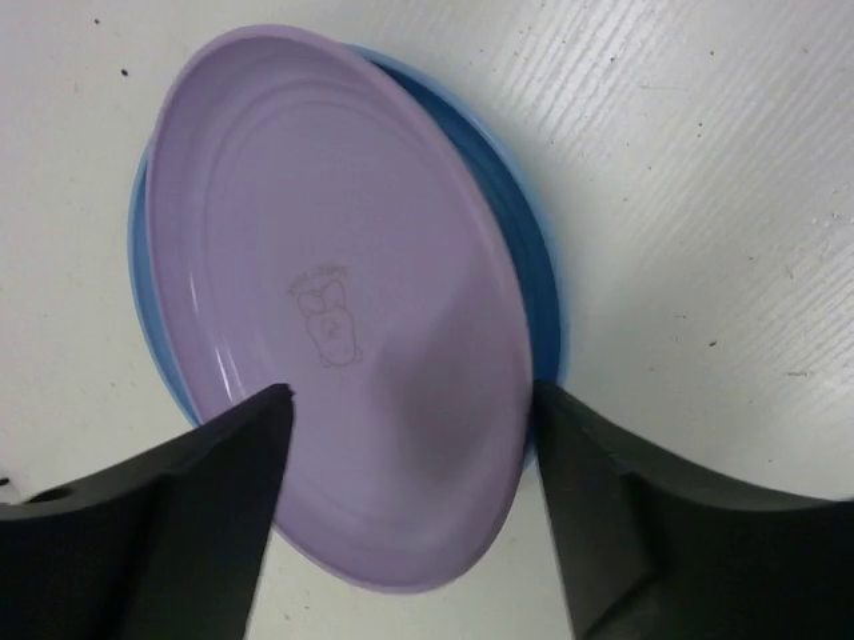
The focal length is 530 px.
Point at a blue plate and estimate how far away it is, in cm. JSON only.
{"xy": [539, 294], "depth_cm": 16.5}
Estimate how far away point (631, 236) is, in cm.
17.8
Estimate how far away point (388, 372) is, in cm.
20.0
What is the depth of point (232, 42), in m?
0.163
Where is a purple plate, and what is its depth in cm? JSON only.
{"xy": [334, 308], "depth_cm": 20.5}
